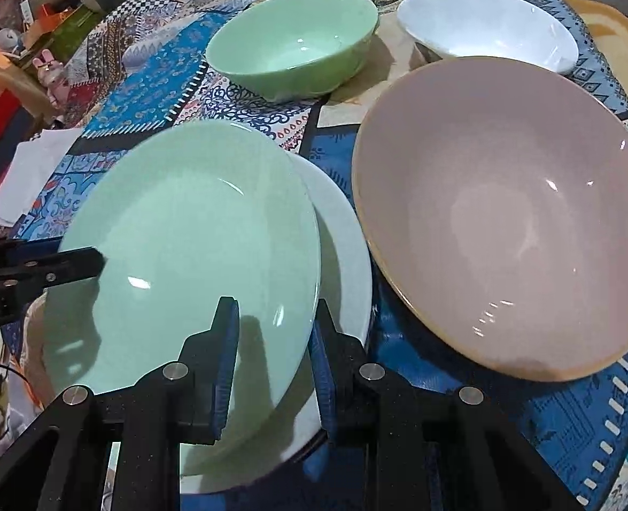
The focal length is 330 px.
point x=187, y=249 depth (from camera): 0.15 m.
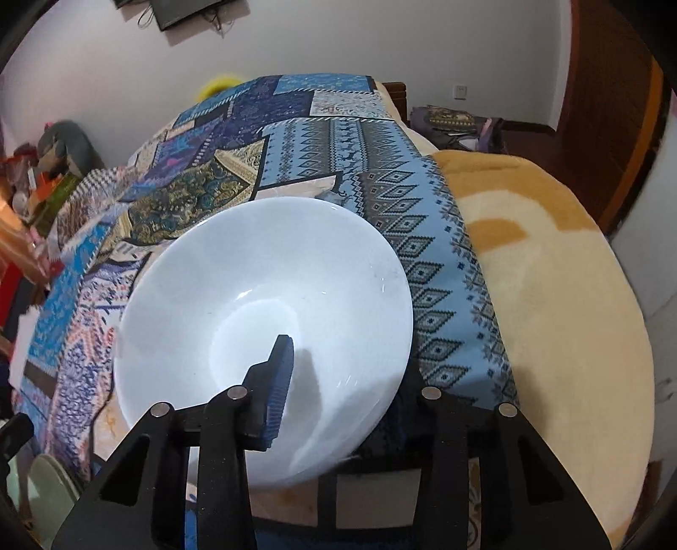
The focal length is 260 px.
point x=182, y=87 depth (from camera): 0.86 m.
